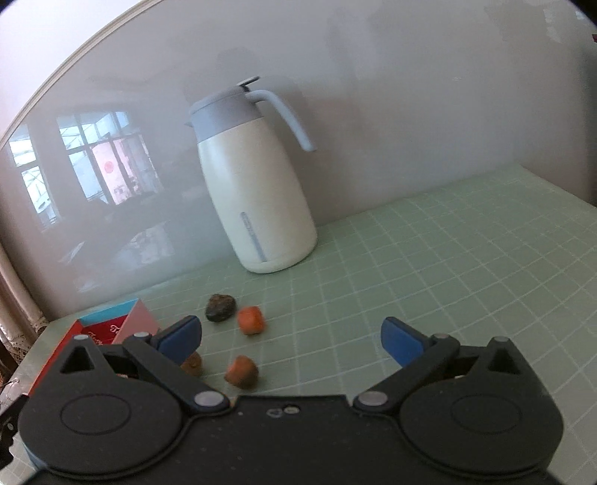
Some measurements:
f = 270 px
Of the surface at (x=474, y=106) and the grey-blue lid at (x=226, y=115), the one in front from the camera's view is the grey-blue lid at (x=226, y=115).
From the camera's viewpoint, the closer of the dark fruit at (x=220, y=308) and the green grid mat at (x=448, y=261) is the green grid mat.
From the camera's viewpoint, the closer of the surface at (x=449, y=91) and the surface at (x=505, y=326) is the surface at (x=505, y=326).
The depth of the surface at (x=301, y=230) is 40.0 centimeters.
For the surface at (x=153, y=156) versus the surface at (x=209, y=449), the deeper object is the surface at (x=153, y=156).
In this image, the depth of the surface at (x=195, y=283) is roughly 47.5 centimeters.
